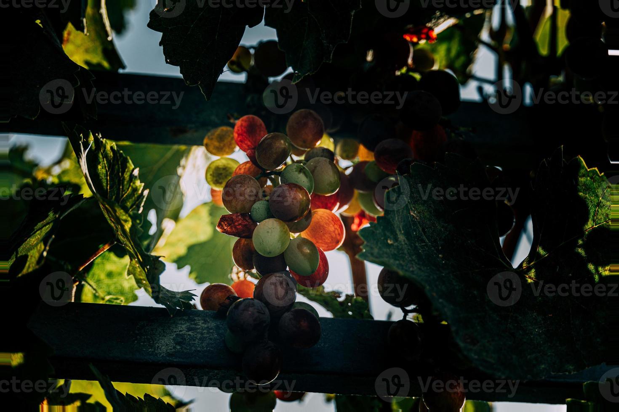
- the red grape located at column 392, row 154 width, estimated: 0.015 m
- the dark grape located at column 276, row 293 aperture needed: 0.016 m
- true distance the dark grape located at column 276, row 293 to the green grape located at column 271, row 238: 0.021 m
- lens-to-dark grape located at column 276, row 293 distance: 0.232 m
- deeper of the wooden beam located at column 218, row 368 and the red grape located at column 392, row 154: The red grape
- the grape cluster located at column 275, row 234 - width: 0.050 m
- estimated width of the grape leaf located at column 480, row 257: 0.088 m
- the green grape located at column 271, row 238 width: 0.015 m
